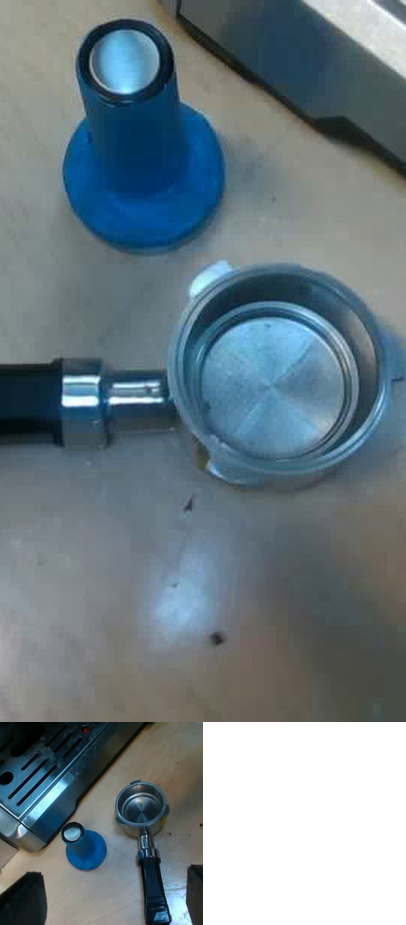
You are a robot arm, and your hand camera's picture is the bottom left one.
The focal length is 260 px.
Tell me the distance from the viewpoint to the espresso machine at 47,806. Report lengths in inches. Roughly 12.0 in from the viewpoint.
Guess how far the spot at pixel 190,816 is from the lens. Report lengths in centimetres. About 32.1 cm.
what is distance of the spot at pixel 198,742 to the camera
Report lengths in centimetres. Depth: 36.0 cm.
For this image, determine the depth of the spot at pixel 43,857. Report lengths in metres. Around 0.337 m.
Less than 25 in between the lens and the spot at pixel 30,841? Yes
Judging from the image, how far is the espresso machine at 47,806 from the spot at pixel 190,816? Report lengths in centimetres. They're about 17.5 cm apart.
